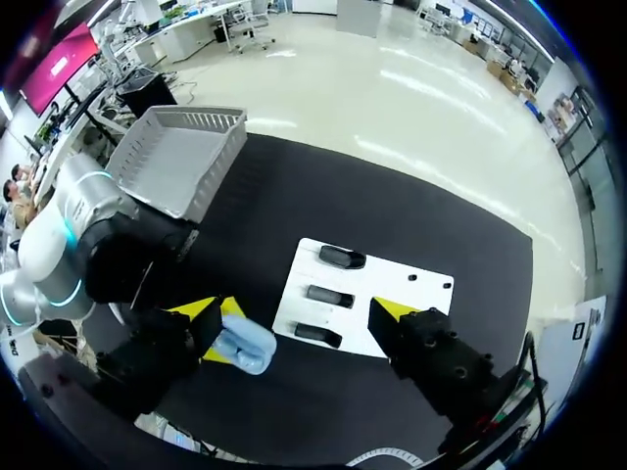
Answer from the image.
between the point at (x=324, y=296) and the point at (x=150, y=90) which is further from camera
the point at (x=150, y=90)
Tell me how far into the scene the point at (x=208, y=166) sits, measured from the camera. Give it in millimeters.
approx. 294 millimeters
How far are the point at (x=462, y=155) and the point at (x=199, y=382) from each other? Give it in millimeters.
approx. 2083 millimeters
